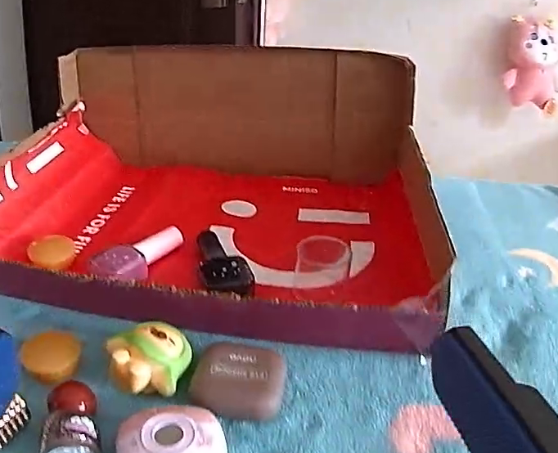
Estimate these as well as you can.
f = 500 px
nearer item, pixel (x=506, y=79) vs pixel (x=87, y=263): Pixel (x=87, y=263).
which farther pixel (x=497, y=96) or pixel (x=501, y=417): Pixel (x=497, y=96).
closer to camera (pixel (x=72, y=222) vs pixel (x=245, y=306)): Pixel (x=245, y=306).
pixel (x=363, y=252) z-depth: 40.3 centimeters.
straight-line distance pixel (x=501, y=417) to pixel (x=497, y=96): 133.8 centimeters.
